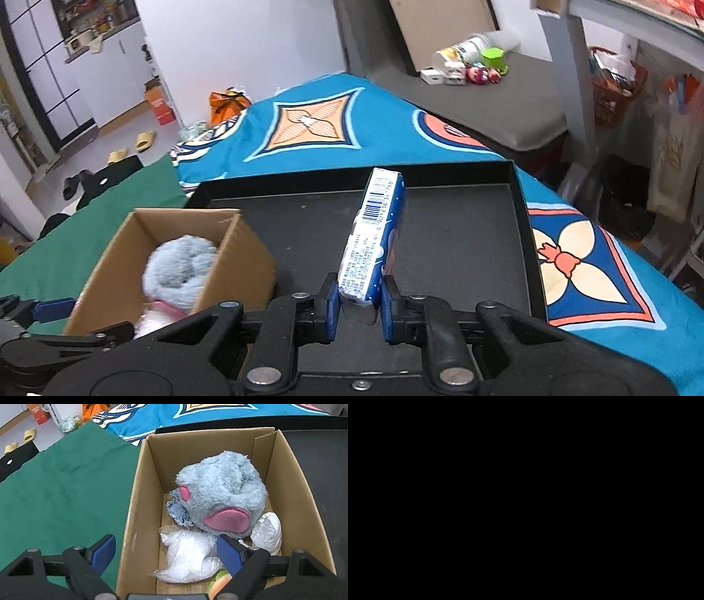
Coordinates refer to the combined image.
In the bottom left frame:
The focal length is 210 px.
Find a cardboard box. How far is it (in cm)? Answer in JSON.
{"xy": [139, 496], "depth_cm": 18.0}
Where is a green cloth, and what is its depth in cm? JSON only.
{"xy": [29, 502], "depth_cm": 35.1}
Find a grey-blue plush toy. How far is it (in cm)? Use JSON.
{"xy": [222, 491], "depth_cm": 18.0}
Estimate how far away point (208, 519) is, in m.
0.198
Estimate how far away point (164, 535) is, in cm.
22.8
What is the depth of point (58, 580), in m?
0.233
